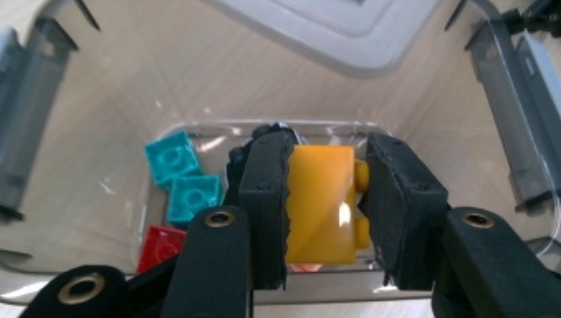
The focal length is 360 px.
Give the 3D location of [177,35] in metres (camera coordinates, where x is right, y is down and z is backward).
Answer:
(-0.064, -0.078, -0.225)

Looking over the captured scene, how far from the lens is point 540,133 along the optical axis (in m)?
0.153

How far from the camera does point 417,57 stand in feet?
0.787

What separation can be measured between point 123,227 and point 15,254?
108mm

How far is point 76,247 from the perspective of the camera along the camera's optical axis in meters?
0.190

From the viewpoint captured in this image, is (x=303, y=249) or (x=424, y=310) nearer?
(x=303, y=249)

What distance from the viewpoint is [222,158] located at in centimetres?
28.9

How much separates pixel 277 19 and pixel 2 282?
0.592 ft

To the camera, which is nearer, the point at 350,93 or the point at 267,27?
the point at 267,27

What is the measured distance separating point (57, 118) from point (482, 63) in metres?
0.223

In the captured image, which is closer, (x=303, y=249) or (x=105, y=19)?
(x=303, y=249)

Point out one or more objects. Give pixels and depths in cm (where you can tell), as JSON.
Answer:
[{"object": "yellow brick", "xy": [321, 202], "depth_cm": 11.3}, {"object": "open clear plastic bin", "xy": [492, 72]}, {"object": "red brick", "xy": [158, 245], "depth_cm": 23.3}]

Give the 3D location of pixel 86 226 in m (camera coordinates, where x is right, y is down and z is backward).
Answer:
(-0.106, 0.037, -0.203)

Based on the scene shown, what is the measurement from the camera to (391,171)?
3.45 inches

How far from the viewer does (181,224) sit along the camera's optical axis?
24.3 centimetres

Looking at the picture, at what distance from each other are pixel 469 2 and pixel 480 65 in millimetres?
35

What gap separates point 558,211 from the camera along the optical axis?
136mm

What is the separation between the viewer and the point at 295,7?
0.677 feet
